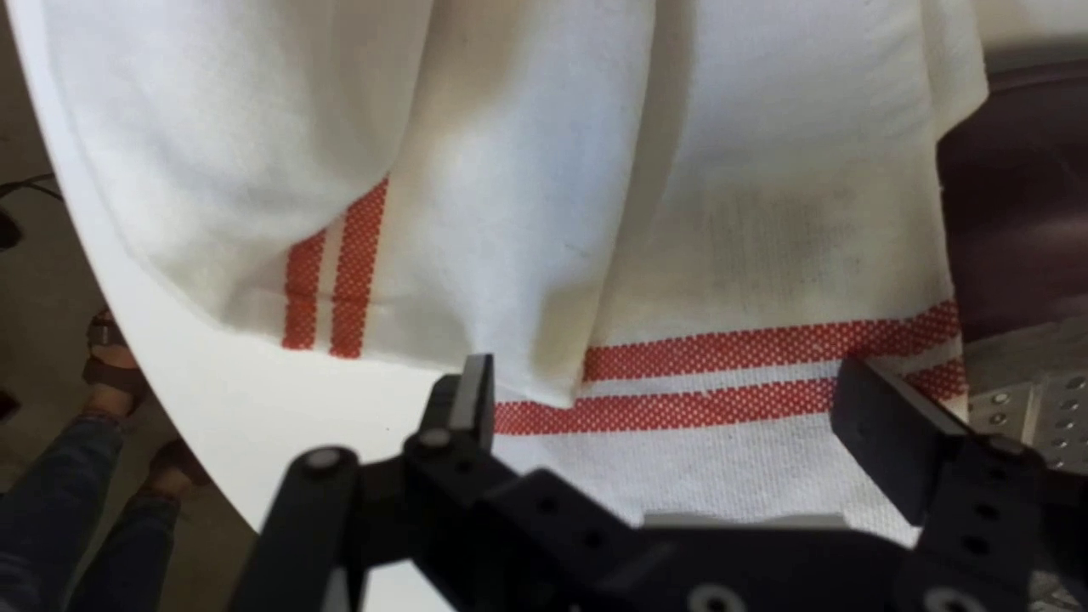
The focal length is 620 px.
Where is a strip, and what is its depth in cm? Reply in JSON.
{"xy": [357, 252], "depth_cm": 17.7}
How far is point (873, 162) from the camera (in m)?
0.154
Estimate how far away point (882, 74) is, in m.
0.149
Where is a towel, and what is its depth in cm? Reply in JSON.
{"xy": [602, 189], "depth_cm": 16.1}
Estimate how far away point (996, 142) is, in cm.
17.2
